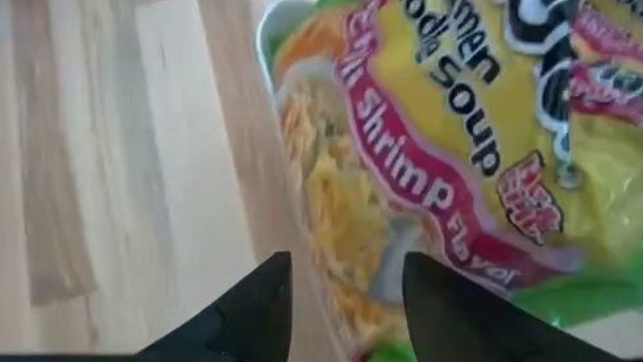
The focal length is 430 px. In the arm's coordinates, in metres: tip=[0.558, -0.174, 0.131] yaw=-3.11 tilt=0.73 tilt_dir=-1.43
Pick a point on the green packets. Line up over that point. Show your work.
Green packets: at (476, 117)
Going straight down, the gripper lands at: (351, 283)
Offset right in the image ≈ 0.029 m
Offset up in the image ≈ 0.030 m
Image right, in the arm's axes = (cos(yaw), sin(yaw)) = (cos(-3.11), sin(-3.11)) = (-1.000, -0.032)
Image up, in the arm's axes = (-sin(yaw), cos(yaw)) = (0.032, -1.000)
Move = offset right × image right + offset up × image up = 0.029 × (-1.000, -0.032) + 0.030 × (0.032, -1.000) = (-0.028, -0.031) m
Goal = tip + move = (0.558, -0.174) + (-0.028, -0.031) = (0.530, -0.205) m
Distance to move = √((-0.028)² + (-0.031)²) = 0.042 m
Lined up to begin with (within 0.02 m)? 0.042 ≥ 0.02, so no
